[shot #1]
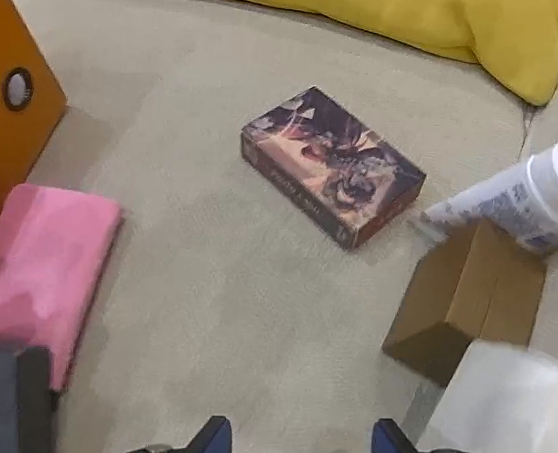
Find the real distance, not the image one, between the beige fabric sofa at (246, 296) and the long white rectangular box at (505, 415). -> 14.1 cm.
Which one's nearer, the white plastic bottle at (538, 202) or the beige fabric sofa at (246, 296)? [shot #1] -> The white plastic bottle.
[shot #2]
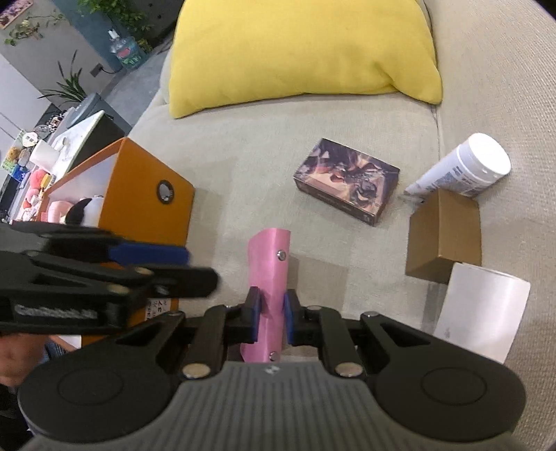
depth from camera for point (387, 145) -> 26.4 cm.
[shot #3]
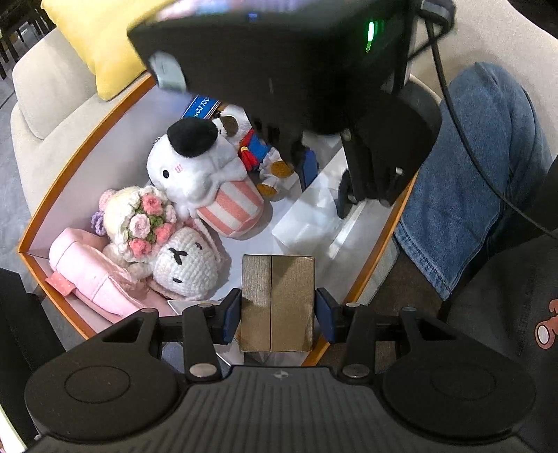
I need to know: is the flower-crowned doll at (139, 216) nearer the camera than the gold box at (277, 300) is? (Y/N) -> N.
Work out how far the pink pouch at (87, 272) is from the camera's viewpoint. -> 16.6 cm.
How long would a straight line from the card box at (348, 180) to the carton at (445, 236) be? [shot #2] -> 10.2 cm.
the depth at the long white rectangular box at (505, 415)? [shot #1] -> 13.9 cm.
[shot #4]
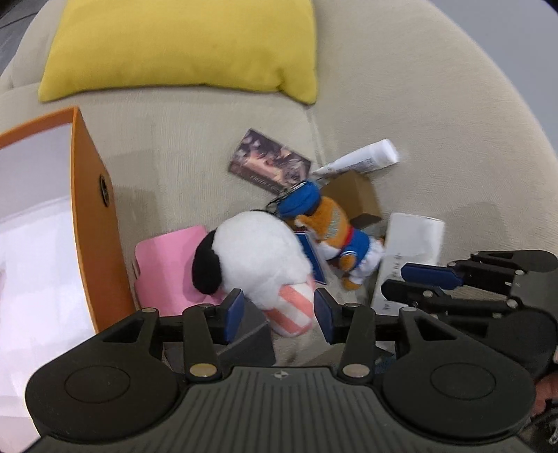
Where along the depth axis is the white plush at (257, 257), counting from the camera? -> 17.8 cm.
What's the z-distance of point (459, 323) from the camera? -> 12.1 cm.
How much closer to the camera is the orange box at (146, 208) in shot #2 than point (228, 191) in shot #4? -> 4.0 cm.
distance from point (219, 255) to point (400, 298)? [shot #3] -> 20.0 cm.
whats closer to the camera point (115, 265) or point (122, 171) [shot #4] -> Point (115, 265).
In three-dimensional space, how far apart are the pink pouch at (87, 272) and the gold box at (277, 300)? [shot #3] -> 15.8 cm.
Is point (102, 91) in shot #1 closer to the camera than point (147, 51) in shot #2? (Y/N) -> Y.
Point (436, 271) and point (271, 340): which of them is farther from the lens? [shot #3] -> Point (436, 271).
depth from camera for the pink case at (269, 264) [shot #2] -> 14.6 cm.
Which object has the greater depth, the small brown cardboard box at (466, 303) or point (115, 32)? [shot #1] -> Point (115, 32).
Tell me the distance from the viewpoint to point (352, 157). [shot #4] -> 29.1 cm.
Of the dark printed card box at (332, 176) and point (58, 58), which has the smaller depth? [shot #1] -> The dark printed card box at (332, 176).
